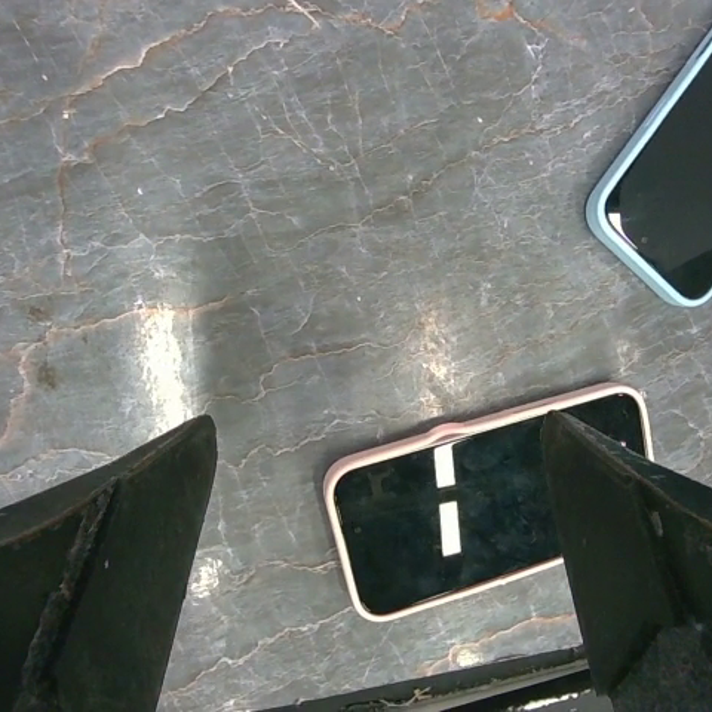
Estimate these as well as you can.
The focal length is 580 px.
tcp to the pink phone case seen at x=444, y=433 along the approach axis, how far
Answer in a sentence. -> Depth-wise, along the approach, the pink phone case seen at x=444, y=433 lies in front of the fingers by 5.4 cm.
Left or right: which way must the jaws travel to line up with the pink phone case seen at x=444, y=433? Answer in a sentence. -> In the photo, the pink phone case seen at x=444, y=433 is found to the right of the gripper.
